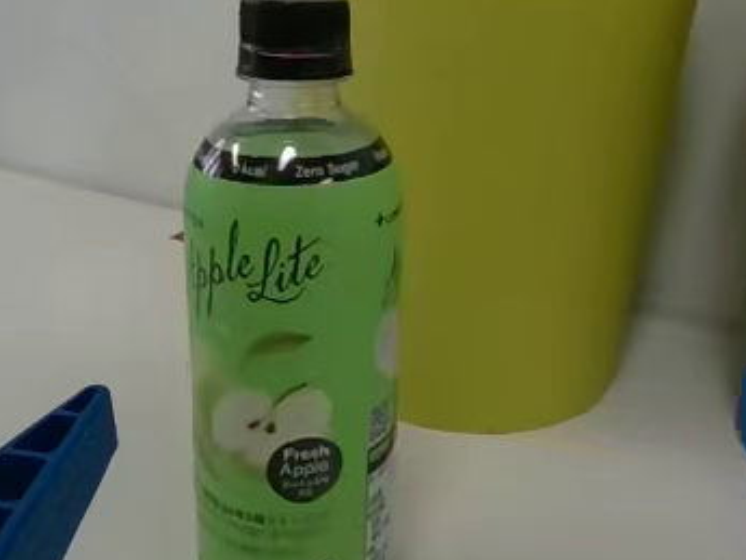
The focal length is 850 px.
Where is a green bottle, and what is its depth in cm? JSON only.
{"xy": [290, 228], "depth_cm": 21.8}
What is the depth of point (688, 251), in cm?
50.2
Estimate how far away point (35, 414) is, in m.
0.390
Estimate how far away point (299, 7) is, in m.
0.219
